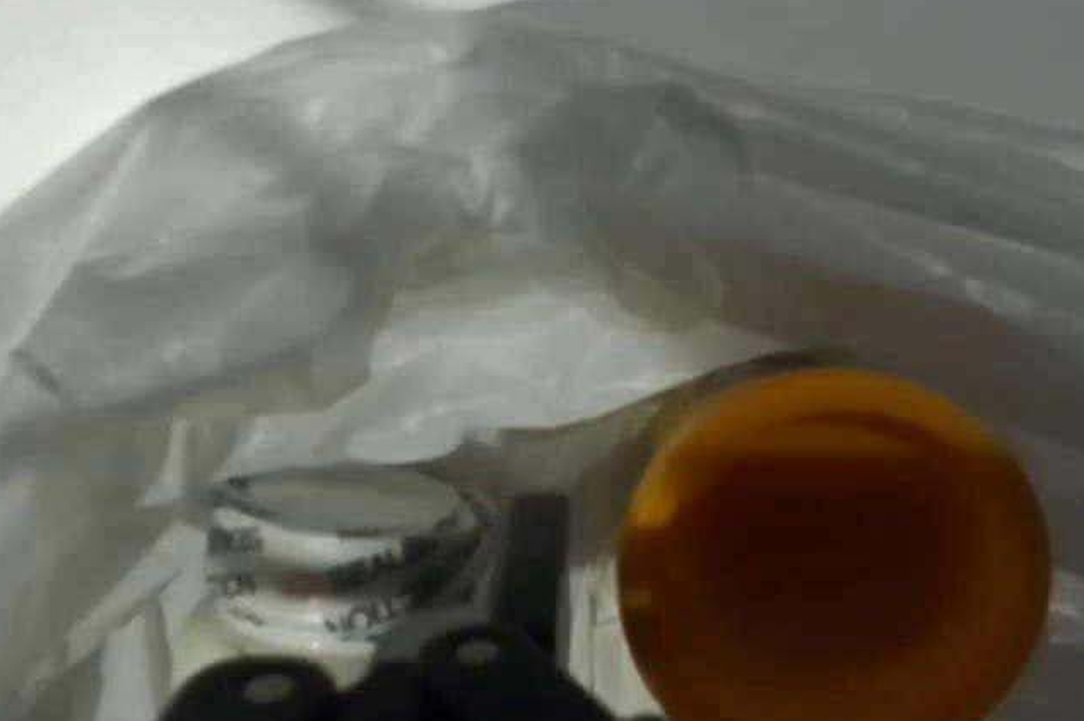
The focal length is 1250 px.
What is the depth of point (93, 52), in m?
0.182
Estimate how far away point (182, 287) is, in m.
0.128
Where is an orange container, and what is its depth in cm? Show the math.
Position in the image: (833, 580)
Opposite edges: (617, 609), (1047, 538)
Size in the image = sqrt((1047 - 617)^2 + (609 - 538)^2) = 436 px
Actual size ≈ 5.0 cm
Distance = focal length * actual size / size in the image = 1250 * 5.0 / 436 = 14.3 cm
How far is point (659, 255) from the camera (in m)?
0.144
